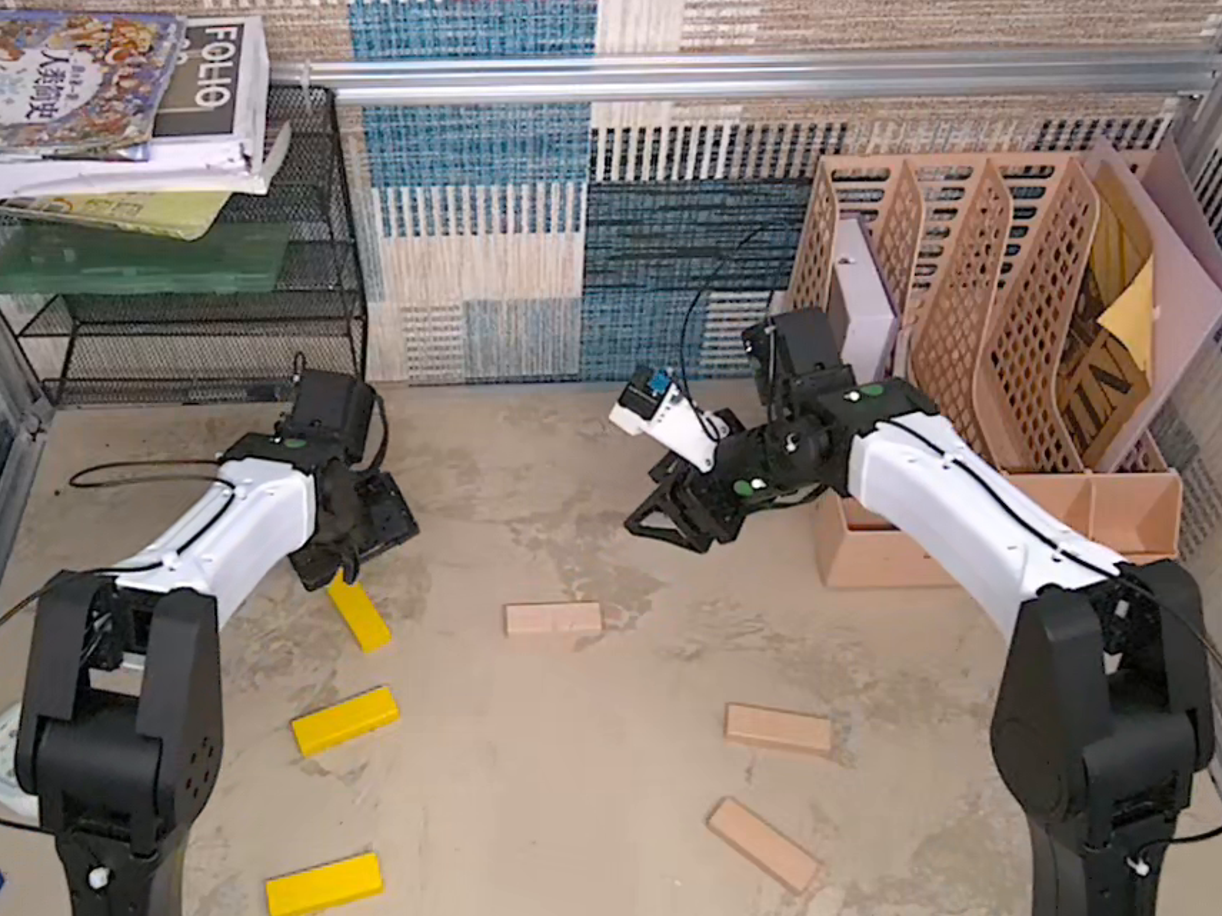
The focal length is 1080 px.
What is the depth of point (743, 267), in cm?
116.2
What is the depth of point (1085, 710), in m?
0.547
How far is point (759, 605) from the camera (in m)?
1.052
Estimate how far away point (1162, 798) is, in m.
0.578
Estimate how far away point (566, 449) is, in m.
1.179
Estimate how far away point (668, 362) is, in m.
1.248
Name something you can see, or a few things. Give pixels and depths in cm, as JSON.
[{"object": "yellow black paper in organizer", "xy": [1105, 366], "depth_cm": 100.8}, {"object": "green folder on shelf", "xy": [20, 257], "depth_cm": 101.4}, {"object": "black folio book", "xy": [213, 136], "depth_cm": 81.5}, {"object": "black wire shelf rack", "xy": [102, 299], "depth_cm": 116.2}]
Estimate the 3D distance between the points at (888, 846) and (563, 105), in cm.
71.4
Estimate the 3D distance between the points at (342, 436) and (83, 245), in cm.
37.0
